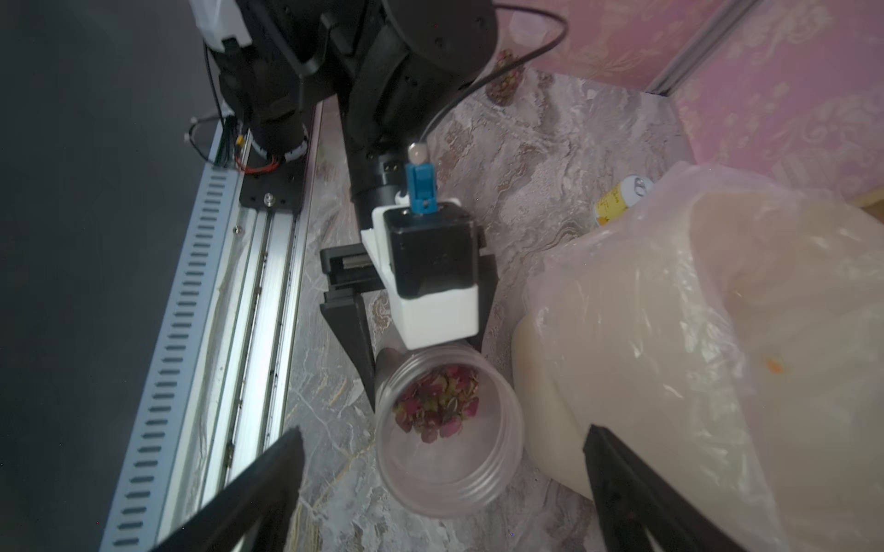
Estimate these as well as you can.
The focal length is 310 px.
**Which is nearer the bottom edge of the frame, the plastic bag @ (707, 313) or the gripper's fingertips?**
The gripper's fingertips.

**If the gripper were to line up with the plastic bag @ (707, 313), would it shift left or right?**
Right.

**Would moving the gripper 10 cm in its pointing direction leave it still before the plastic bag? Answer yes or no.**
No.

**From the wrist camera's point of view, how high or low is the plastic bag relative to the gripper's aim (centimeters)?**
0.3 cm up.

